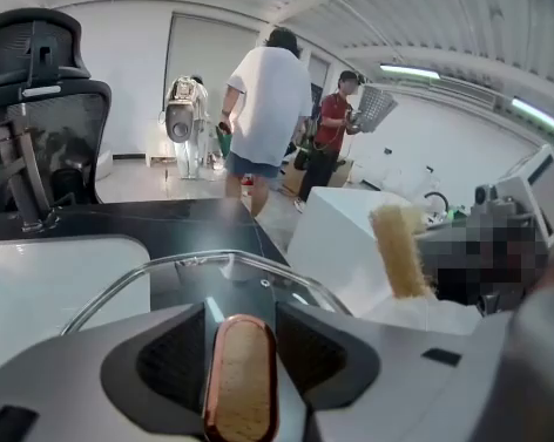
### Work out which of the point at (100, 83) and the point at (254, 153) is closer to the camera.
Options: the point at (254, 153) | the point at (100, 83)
the point at (100, 83)

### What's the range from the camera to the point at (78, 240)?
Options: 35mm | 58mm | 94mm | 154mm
154mm

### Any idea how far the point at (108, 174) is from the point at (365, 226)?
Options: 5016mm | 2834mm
2834mm

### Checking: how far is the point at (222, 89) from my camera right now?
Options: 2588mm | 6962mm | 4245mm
2588mm

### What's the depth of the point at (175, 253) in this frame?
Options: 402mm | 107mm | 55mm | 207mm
207mm

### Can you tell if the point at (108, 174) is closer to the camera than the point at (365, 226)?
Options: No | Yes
No

